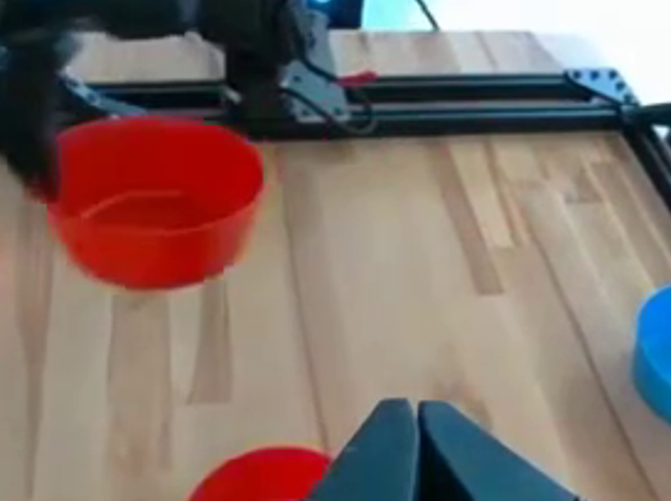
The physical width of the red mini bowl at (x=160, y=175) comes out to 107 millimeters.
